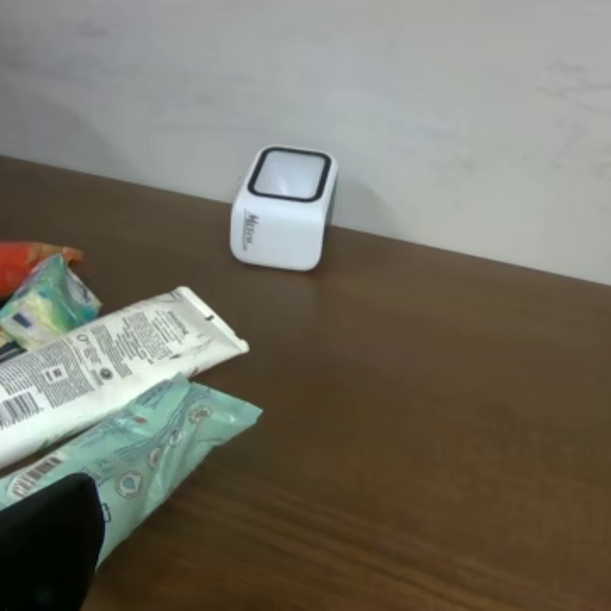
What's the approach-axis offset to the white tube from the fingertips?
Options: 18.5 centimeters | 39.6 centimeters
18.5 centimeters

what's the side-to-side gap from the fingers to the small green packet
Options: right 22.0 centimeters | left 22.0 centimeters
left 22.0 centimeters

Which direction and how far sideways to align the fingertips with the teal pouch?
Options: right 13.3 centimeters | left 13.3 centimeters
left 13.3 centimeters

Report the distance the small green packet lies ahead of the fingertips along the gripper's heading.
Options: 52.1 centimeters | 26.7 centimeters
26.7 centimeters

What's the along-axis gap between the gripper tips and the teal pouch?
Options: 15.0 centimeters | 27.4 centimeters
15.0 centimeters

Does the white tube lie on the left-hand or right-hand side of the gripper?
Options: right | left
left

